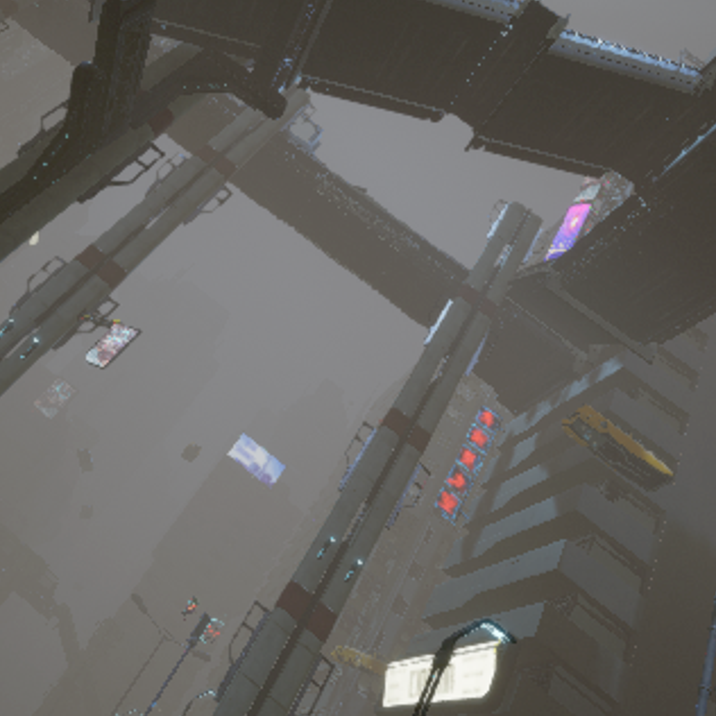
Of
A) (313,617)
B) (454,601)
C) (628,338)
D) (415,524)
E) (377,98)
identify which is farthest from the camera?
(415,524)

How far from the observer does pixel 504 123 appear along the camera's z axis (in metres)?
26.3

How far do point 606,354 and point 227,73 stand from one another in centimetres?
2927

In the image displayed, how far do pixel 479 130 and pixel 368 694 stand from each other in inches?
1711

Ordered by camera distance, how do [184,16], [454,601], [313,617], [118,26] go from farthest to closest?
1. [454,601]
2. [313,617]
3. [184,16]
4. [118,26]

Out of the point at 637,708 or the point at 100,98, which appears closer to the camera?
the point at 100,98

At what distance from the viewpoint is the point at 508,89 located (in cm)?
2554

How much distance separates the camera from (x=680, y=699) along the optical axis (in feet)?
109

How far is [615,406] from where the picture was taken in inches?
1525

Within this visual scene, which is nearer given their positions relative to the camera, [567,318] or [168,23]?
[168,23]

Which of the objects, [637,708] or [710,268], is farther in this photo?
[637,708]

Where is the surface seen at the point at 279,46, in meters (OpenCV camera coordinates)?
(-2.59, -10.44, 22.71)

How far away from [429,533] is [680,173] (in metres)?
41.4

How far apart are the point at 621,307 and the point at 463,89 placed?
12766 millimetres

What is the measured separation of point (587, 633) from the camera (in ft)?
110

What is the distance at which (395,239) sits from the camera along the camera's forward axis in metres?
41.5

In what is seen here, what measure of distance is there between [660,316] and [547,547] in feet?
37.1

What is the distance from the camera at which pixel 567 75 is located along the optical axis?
24318 mm

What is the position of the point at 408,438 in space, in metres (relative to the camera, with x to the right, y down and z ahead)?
(2.10, 3.29, 34.19)

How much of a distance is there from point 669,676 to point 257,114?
32016 mm

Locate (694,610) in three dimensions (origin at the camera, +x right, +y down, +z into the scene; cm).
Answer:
(1403, 1023, 3541)

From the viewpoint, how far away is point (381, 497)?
32.5 m

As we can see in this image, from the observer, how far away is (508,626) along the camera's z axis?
34.1 meters
